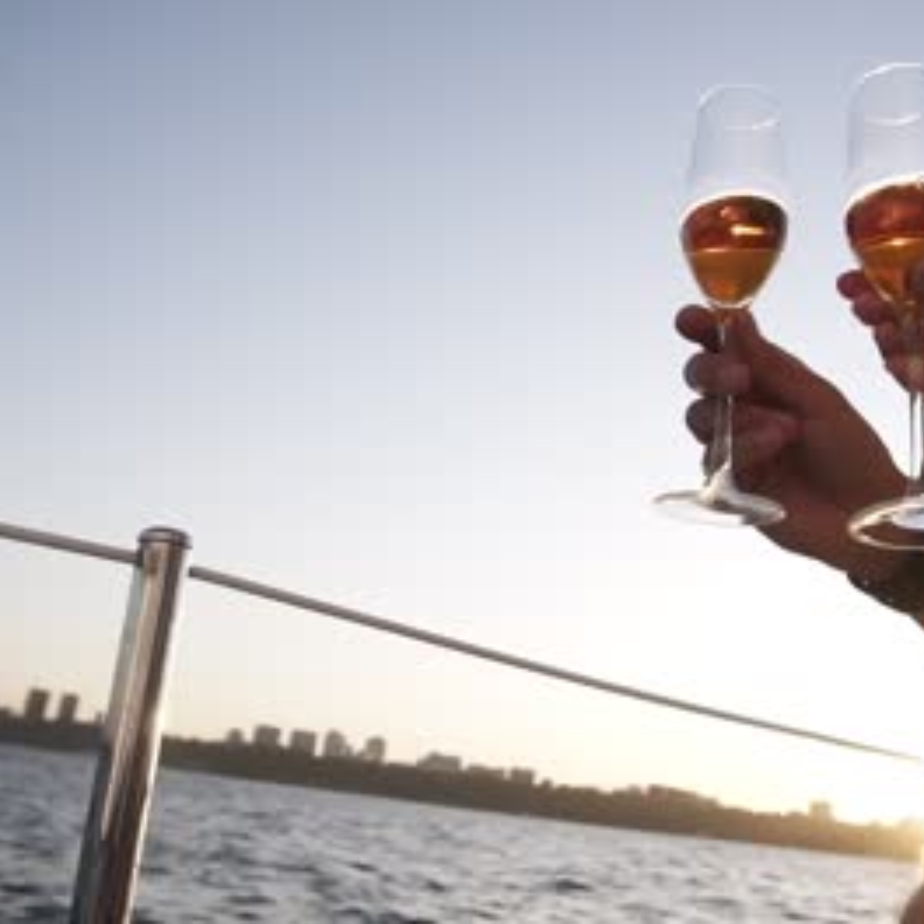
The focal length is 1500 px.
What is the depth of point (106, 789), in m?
0.713
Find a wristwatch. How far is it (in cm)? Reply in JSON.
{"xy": [911, 582], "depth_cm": 69.4}
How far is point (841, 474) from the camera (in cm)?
75.6
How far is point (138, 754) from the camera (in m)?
0.720
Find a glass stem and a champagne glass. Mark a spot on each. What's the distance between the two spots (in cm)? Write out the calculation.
Glass stem: pixel (918, 411), depth ~ 68.7 cm
Champagne glass: pixel (887, 250), depth ~ 68.8 cm
Offset across the image ~ 7.5 cm
Depth offset = 68.8 - 68.7 = 0.1 cm
Total distance = sqrt(offset across the image**2 + depth offset**2) = sqrt(7.5**2 + 0.1**2) = 7.5 cm
